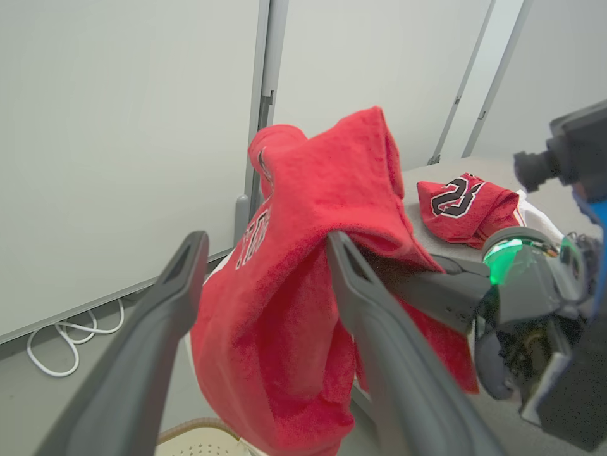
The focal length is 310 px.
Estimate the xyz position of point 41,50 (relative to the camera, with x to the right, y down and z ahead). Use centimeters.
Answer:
(-37.0, -25.1, 38.3)

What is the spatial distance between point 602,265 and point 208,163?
67.2 cm

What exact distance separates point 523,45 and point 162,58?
1338 millimetres

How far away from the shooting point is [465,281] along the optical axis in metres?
0.14

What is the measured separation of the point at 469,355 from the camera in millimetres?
140

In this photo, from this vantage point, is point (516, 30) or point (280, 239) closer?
point (280, 239)

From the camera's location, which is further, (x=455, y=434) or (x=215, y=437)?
(x=215, y=437)

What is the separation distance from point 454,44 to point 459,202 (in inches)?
39.49

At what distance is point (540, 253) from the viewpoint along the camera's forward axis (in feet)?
0.52

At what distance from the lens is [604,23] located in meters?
0.99

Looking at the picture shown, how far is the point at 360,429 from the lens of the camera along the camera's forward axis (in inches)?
23.00

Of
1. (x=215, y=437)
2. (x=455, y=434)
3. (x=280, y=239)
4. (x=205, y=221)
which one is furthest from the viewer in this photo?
(x=205, y=221)

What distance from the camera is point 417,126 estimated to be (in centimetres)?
126.5

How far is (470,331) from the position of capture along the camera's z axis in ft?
0.45

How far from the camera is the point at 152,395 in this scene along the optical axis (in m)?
0.06

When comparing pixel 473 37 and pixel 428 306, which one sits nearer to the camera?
pixel 428 306

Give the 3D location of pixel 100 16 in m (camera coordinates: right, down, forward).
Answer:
(-0.302, -0.316, 0.414)

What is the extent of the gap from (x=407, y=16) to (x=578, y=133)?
1.01 meters

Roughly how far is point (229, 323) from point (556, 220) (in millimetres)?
727

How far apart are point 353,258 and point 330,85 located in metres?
0.84

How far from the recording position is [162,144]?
57.6 cm

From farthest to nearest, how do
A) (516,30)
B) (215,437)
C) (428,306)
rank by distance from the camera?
(516,30), (215,437), (428,306)

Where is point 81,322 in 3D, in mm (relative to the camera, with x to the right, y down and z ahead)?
(-505, 216, 658)
